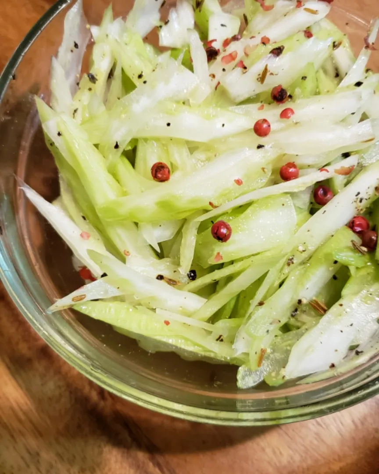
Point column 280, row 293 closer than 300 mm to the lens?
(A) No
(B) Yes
B
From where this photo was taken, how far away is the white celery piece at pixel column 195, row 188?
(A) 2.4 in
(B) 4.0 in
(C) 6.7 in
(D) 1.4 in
C
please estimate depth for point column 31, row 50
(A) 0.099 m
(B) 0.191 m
B
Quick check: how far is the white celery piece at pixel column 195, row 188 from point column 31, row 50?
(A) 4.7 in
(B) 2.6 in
B
